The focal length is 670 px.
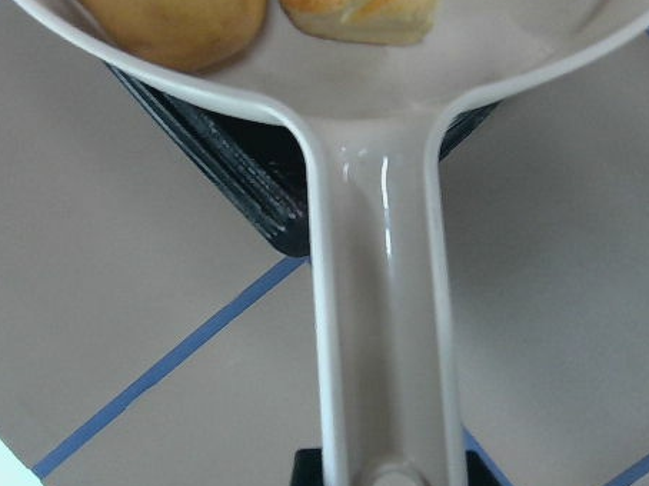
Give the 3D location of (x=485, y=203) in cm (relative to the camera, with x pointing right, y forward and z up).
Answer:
(9.5, 39.4, 2.3)

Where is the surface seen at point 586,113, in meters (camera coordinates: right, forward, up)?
(0.150, 0.379, 0.074)

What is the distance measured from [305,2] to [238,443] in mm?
315

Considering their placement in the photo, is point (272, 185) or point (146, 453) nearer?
point (272, 185)

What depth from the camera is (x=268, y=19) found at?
0.686 feet

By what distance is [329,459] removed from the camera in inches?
5.23

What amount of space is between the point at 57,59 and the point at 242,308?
0.597 ft

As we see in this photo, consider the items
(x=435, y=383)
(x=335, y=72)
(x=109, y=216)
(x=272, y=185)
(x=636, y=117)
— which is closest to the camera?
(x=435, y=383)

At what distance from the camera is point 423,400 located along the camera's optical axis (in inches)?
5.48

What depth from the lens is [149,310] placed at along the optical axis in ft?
1.40

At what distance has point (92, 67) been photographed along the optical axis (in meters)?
0.40

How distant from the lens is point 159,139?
40.1 cm

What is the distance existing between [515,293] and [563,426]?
3.69 inches

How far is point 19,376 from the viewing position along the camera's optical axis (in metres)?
0.44

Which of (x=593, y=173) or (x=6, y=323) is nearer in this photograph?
(x=593, y=173)

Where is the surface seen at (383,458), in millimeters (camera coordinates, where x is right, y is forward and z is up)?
(12, 138, -45)

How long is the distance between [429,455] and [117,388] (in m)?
0.34

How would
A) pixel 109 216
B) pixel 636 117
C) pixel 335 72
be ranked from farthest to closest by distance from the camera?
pixel 109 216, pixel 636 117, pixel 335 72

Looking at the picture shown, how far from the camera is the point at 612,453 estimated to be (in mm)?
416

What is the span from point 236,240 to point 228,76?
21.1 cm

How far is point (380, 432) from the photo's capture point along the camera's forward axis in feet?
0.46

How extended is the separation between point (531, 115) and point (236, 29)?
0.759 ft

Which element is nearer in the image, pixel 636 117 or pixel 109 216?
pixel 636 117
